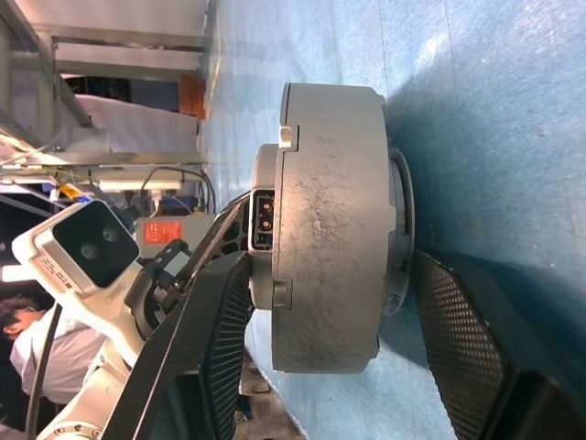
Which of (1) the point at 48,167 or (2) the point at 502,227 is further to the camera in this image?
(1) the point at 48,167

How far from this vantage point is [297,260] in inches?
3.51

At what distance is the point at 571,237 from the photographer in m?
0.07

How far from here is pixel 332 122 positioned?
0.10 meters

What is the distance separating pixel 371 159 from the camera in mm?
92

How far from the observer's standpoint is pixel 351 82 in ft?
0.54

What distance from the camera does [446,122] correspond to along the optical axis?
0.10m

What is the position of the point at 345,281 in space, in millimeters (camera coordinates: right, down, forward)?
(14, 15, 90)

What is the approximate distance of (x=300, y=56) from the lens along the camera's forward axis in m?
0.23

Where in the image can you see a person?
[27, 338]

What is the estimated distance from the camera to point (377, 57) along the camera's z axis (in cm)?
14.1

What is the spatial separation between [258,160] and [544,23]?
7.5 centimetres

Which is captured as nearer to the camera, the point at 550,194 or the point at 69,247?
the point at 550,194

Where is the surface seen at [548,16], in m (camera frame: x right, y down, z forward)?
(0.053, -0.042, 0.074)

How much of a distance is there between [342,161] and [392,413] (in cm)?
9.6

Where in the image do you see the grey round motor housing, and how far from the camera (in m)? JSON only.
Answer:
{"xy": [330, 220], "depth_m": 0.088}

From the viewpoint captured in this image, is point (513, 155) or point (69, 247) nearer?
point (513, 155)

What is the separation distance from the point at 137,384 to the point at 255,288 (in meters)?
0.04

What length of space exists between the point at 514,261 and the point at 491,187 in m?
0.02
